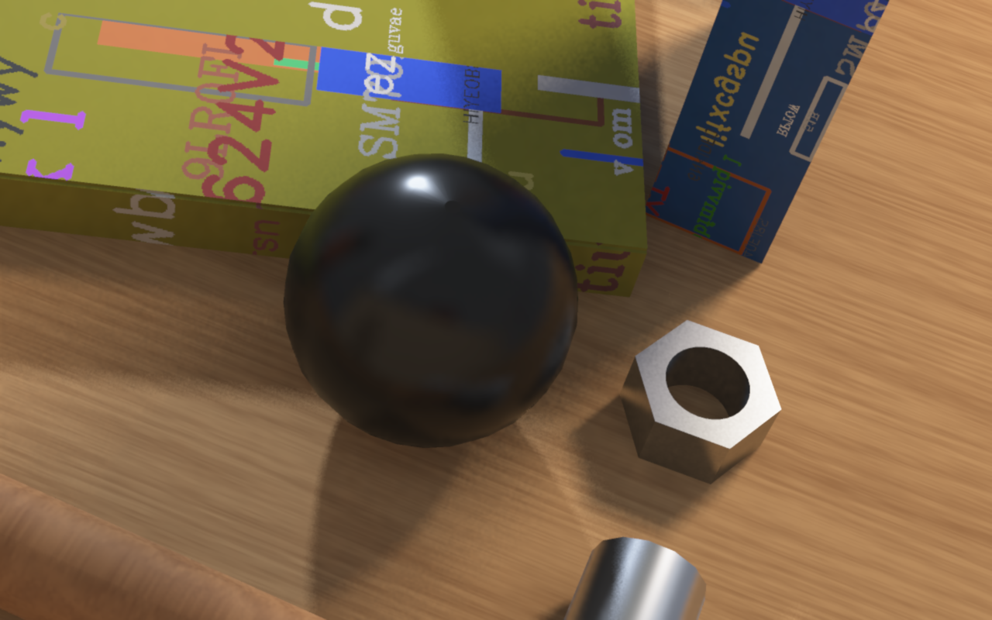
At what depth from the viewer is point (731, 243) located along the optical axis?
43.3 cm

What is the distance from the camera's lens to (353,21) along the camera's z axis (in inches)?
17.17

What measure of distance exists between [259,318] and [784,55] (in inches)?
5.57

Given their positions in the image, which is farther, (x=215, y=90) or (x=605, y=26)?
(x=605, y=26)

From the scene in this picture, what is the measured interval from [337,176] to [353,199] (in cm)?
5.6

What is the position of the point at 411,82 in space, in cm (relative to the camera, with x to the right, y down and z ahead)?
(-2.2, -6.0, 42.6)

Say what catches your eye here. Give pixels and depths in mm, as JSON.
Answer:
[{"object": "nut", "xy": [708, 372], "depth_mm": 401}]

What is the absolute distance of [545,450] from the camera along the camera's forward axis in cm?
38.9

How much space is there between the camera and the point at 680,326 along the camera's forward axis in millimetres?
396

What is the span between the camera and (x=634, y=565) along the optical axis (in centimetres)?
34.5

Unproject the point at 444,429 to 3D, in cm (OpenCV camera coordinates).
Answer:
(-1.1, 2.6, 35.0)

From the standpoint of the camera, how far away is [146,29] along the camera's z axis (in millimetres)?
422

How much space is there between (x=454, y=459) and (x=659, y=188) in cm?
9.7

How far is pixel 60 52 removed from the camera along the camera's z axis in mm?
412

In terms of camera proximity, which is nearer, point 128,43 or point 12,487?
point 12,487

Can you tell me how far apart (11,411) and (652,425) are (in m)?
0.148

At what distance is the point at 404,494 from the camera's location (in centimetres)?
37.5
